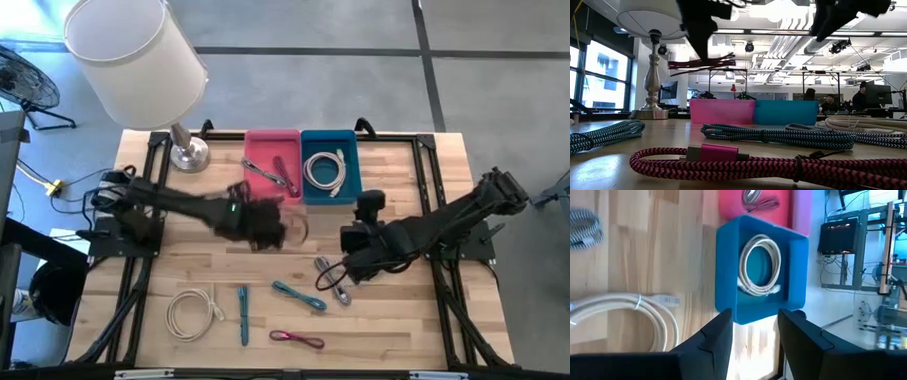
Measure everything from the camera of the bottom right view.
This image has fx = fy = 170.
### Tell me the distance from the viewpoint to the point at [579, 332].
about 19.9 cm

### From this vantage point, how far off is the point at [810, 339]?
about 6.6 cm

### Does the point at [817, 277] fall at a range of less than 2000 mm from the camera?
no

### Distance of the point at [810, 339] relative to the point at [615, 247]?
about 25.0 cm

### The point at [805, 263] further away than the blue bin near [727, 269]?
yes

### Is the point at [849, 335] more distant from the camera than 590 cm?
no

